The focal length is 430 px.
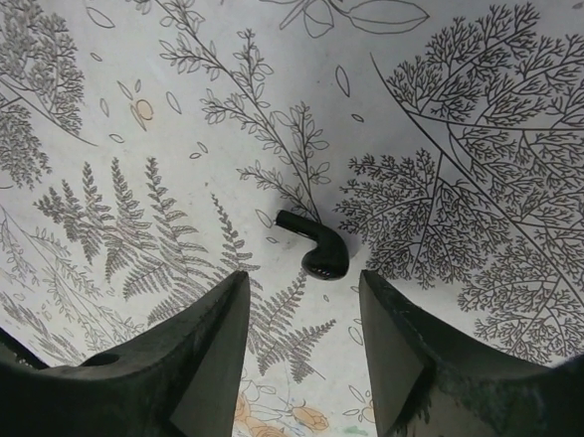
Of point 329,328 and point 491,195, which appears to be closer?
point 491,195

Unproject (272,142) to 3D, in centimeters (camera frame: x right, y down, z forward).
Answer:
(-0.6, -2.5, 14.3)

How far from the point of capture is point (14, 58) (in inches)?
6.82

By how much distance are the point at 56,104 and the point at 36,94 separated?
0.010 metres

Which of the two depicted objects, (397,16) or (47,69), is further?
(47,69)

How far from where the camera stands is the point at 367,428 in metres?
0.196

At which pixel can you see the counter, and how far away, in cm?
(527, 103), 10.6 cm

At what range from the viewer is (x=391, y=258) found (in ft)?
0.478

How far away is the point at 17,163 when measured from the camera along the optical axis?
0.676 feet

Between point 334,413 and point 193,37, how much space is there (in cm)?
17.0

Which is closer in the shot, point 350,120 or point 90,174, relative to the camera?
point 350,120

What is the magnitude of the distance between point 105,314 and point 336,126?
18.1 centimetres

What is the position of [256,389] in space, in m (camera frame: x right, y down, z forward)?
(-0.018, 0.087, 0.218)

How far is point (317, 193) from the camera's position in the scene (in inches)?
5.72

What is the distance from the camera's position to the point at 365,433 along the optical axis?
0.199 metres

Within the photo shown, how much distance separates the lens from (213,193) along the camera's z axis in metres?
0.164

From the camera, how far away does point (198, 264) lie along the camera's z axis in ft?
0.618

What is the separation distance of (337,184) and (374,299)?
4.3 cm
